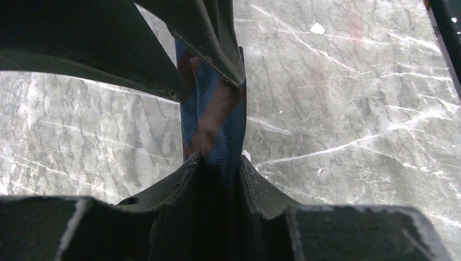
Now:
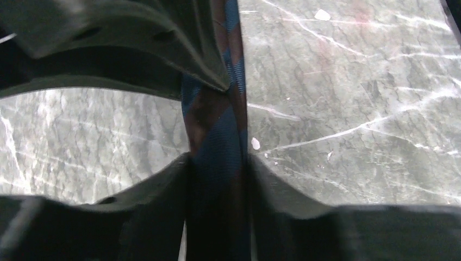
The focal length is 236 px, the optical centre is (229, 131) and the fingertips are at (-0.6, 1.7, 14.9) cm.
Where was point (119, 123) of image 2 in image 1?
[106, 128]
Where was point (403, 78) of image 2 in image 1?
[393, 97]
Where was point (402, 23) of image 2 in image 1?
[394, 42]
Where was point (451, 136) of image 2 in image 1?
[437, 156]
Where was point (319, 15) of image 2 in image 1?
[315, 28]
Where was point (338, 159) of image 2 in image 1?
[328, 175]
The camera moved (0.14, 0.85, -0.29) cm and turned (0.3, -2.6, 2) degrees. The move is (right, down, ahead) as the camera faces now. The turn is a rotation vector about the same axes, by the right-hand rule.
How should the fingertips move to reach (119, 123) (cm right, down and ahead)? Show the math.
Match in image 1: (106, 128)
Lens distortion: small, but the parallax is too slight for a reliable depth
Depth by eye ≈ 18.5 cm
Right of the camera = (x - centre x) · depth / focal length = (119 - 229) · 18.5 / 236 = -8.6 cm
Down from the camera = (y - centre y) · depth / focal length = (123 - 131) · 18.5 / 236 = -0.6 cm
From the fingertips = (right, down, depth) - fingertips = (-8.6, -0.6, 18.5) - (-0.6, 1.7, 14.9) = (-8.0, -2.3, 3.6) cm
Would closing now pinch that exact spot? no
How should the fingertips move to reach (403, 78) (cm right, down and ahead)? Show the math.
Match in image 1: (393, 97)
Lens distortion: small
Corrected for the turn = (393, 97) rotated by (-0.3, 2.6, -2) degrees = (408, 91)
Shift in y = 91 - 78 = 13 px
Pixels from centre = 91 - 131 = -40 px
Depth = (focal length · move down - pixels from centre · move ahead) / shift = (236 · 0.85 - (-40) · (-0.29)) / 13 = (200.6 - 11.6) / 13 = 189 / 13 = 14.5 cm
Right of the camera = (x - centre x) · depth / focal length = (403 - 229) · 14.5 / 236 = 10.7 cm
Down from the camera = (y - centre y) · depth / focal length = (78 - 131) · 14.5 / 236 = -3.3 cm
From the fingertips = (right, down, depth) - fingertips = (10.7, -3.3, 14.5) - (-0.6, 1.7, 14.9) = (11.3, -5.0, -0.4) cm
Would closing now pinch that exact spot? no
